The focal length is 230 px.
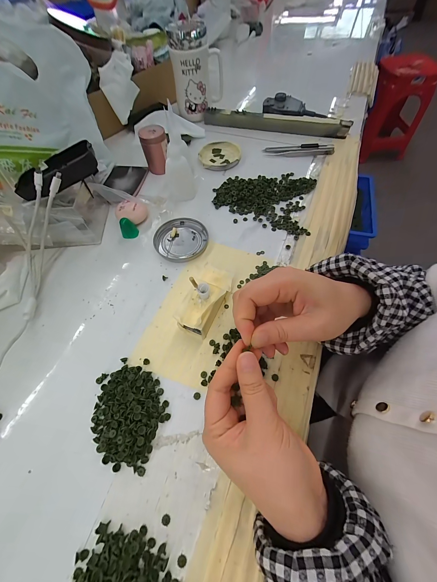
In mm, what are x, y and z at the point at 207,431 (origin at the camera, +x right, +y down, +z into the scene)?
(-9, 109, 176)

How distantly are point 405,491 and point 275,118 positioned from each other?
57.9 centimetres

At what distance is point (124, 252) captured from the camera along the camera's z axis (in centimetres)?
34.0

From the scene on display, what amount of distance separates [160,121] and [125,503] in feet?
1.963

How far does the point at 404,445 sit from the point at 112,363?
0.284m

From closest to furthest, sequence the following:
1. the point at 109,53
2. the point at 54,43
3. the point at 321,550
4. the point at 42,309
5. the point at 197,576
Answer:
the point at 321,550 < the point at 197,576 < the point at 42,309 < the point at 54,43 < the point at 109,53

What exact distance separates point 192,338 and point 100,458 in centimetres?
14.1

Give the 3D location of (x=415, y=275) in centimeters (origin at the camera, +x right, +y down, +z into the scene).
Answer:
(27.0, -2.1, 31.0)

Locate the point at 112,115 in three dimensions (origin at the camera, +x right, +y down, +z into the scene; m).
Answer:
(-0.221, -0.365, 0.471)

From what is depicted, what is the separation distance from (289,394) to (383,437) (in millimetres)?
83

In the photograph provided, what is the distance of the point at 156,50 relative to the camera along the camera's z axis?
0.495 metres

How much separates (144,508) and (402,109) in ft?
7.840

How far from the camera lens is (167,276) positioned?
12.30 inches

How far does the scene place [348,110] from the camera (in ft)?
1.660

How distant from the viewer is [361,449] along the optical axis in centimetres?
20.9

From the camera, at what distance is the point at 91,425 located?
227mm

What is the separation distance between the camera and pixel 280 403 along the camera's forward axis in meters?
0.232

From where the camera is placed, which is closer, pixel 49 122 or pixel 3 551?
pixel 3 551

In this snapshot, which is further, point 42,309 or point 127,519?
point 42,309

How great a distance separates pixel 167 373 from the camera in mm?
250

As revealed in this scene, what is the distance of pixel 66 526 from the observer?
194 mm

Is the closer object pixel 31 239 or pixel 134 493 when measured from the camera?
pixel 134 493

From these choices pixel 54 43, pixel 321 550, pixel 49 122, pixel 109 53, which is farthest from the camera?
pixel 109 53
